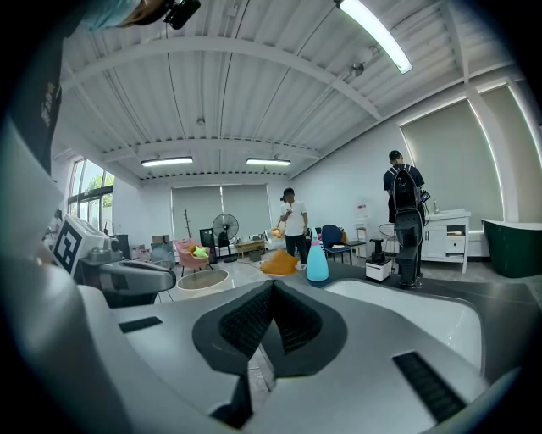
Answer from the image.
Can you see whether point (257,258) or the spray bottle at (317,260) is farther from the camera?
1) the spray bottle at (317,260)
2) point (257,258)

2

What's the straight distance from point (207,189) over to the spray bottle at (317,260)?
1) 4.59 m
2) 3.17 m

1

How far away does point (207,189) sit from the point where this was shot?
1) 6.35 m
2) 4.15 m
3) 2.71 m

2

